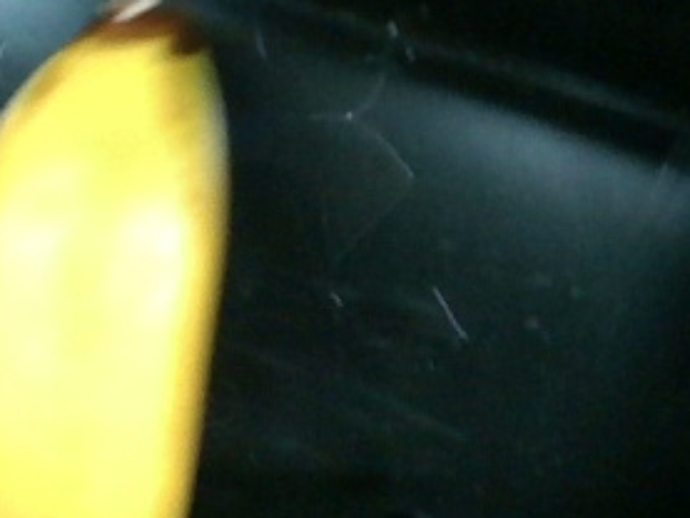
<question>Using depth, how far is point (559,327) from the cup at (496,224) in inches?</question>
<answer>I can't spot any cup.</answer>
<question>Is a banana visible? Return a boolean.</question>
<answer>True</answer>
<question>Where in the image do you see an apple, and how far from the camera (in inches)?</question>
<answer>This photo doesn't show any apple.</answer>
